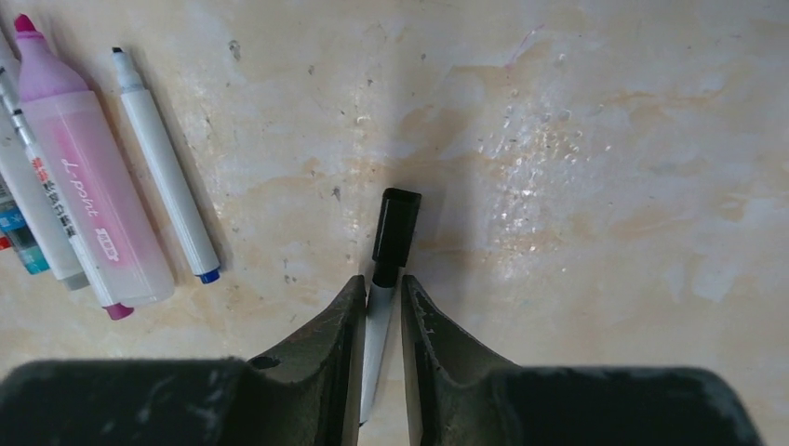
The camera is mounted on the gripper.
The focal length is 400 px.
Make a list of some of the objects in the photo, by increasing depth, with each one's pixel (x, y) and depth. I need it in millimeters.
1. pink highlighter: [69, 124]; 130 mm
2. white felt-tip pen: [139, 104]; 132 mm
3. white felt-tip pen: [399, 210]; 132 mm
4. white felt-tip pen: [22, 181]; 144 mm
5. teal marker: [13, 226]; 155 mm

